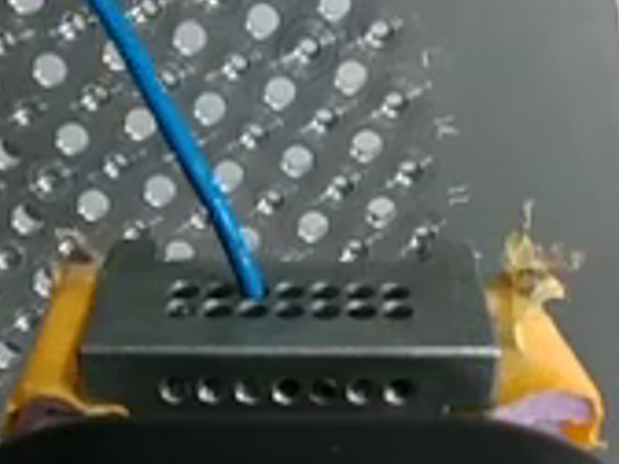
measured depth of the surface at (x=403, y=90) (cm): 30
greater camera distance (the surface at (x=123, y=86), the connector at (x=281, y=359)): surface at (x=123, y=86)
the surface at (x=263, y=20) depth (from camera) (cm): 30
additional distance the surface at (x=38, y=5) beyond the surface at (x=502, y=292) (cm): 17
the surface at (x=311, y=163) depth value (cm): 31
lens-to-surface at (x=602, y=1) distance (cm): 29
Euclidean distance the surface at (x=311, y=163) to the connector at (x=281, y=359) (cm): 20
